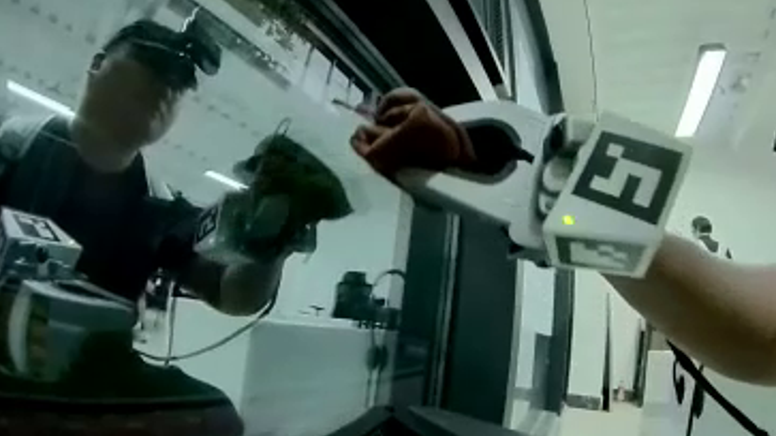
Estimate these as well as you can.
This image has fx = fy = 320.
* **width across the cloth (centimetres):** 7.1
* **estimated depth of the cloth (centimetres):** 21.6
